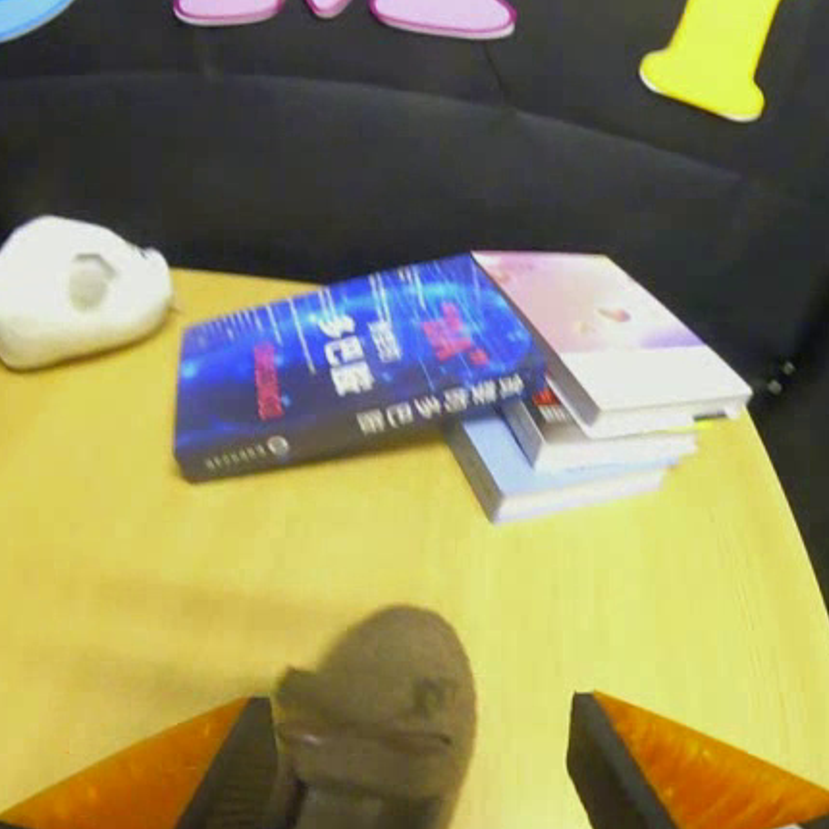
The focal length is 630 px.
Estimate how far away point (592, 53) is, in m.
0.53
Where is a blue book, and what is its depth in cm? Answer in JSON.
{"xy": [336, 369], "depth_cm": 44.3}
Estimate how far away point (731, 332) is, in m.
0.83
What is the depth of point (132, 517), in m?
0.40
